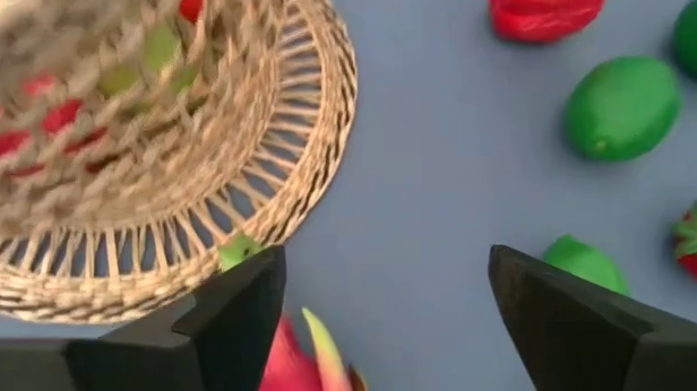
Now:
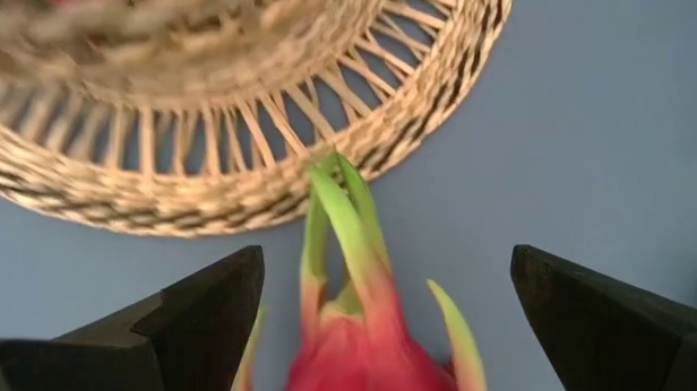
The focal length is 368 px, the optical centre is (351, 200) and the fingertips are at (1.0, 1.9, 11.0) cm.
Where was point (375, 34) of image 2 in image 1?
[264, 146]
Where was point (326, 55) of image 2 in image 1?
[232, 168]
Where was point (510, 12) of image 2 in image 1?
[355, 113]
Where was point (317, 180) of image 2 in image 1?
[232, 258]
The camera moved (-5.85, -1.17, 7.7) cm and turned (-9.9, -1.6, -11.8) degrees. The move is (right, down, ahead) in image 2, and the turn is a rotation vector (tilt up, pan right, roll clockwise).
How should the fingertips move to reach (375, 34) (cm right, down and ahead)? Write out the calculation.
Match in image 1: (264, 146)
Lens distortion: small
Without the rotation = (264, 146) rotated by (9.9, 1.6, 11.8) degrees = (291, 63)
Parallax in x = 291 - 375 = -84 px
Pixels from centre = 291 - 351 = -60 px
Depth = (focal length · move right - pixels from centre · move ahead) / parallax = (368 · (-5.85) - (-60) · 7.7) / (-84) = (-2152.8 - (-462)) / (-84) = -1690.8 / (-84) = 20.1 cm
Right of the camera = (x - centre x) · depth / focal length = (375 - 351) · 20.1 / 368 = 1.3 cm
Down from the camera = (y - centre y) · depth / focal length = (34 - 200) · 20.1 / 368 = -9.1 cm
From the fingertips = (right, down, depth) - fingertips = (1.3, -9.1, 20.1) - (1.0, 1.9, 11.0) = (0.3, -11.0, 9.1) cm
Between the fingers? no
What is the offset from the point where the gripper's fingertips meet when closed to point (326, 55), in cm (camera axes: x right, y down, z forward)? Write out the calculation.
Match in image 1: (232, 168)
Lens distortion: small
Without the rotation = (232, 168) rotated by (9.9, 1.6, 11.8) degrees = (255, 80)
Parallax in x = 255 - 326 = -71 px
Pixels from centre = 255 - 351 = -96 px
Depth = (focal length · move right - pixels from centre · move ahead) / parallax = (368 · (-5.85) - (-96) · 7.7) / (-71) = (-2152.8 - (-739.2)) / (-71) = -1413.6 / (-71) = 19.9 cm
Right of the camera = (x - centre x) · depth / focal length = (326 - 351) · 19.9 / 368 = -1.4 cm
Down from the camera = (y - centre y) · depth / focal length = (55 - 200) · 19.9 / 368 = -7.8 cm
From the fingertips = (right, down, depth) - fingertips = (-1.4, -7.8, 19.9) - (1.0, 1.9, 11.0) = (-2.4, -9.7, 8.9) cm
Between the fingers? no
